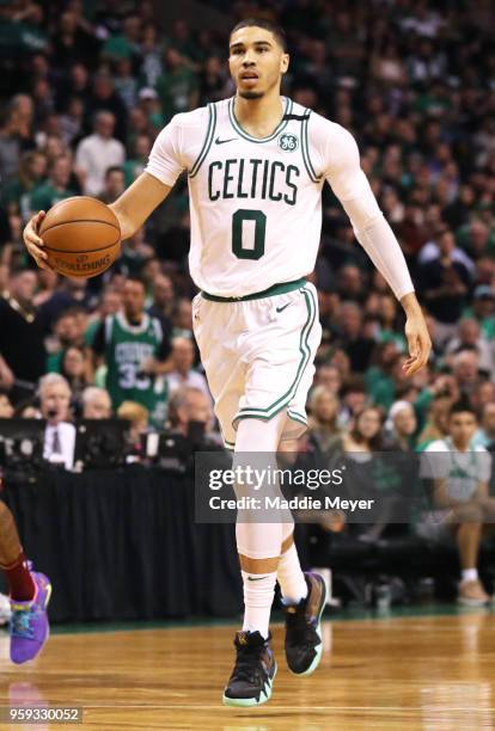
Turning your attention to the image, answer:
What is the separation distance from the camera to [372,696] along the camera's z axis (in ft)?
19.6

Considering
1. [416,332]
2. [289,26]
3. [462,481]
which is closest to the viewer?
[416,332]

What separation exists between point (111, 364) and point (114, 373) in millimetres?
75

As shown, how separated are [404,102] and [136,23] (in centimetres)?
487

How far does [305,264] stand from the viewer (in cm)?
623

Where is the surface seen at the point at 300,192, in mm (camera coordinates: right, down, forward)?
(208, -675, 6211)

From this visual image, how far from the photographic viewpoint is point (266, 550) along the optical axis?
5.96 metres

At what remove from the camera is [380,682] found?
257 inches

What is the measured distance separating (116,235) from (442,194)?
1268cm

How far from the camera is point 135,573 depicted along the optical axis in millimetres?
10188

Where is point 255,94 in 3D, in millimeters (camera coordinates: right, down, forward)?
(30, -1050, 6164)

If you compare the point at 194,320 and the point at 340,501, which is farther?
the point at 340,501

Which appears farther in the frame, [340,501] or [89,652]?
[340,501]

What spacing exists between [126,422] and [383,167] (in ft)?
30.0

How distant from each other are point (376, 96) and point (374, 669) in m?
14.2

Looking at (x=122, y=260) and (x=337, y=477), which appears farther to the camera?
(x=122, y=260)

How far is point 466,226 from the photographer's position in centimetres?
1827

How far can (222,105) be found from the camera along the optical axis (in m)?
6.31

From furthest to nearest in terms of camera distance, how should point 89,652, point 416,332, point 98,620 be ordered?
point 98,620 > point 89,652 > point 416,332

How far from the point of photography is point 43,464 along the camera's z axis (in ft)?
31.8

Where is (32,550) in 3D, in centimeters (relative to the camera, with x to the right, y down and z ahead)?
(-130, 112, 963)

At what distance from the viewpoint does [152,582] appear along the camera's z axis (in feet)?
33.7

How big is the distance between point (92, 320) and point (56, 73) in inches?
167
